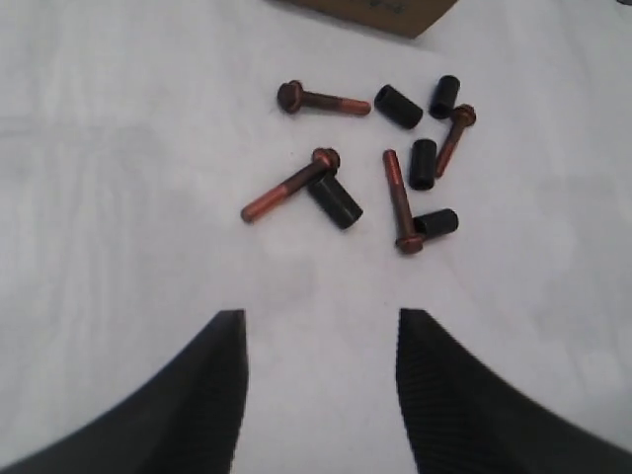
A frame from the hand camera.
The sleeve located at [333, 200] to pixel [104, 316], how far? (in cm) 14.4
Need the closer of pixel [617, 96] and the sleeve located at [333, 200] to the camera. sleeve located at [333, 200]
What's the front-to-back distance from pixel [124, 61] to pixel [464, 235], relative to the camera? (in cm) 9.7
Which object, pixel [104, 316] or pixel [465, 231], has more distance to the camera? pixel [465, 231]
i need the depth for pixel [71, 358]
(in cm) 21.7
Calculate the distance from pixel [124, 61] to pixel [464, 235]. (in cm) 26.2
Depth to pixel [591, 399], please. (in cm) 38.7
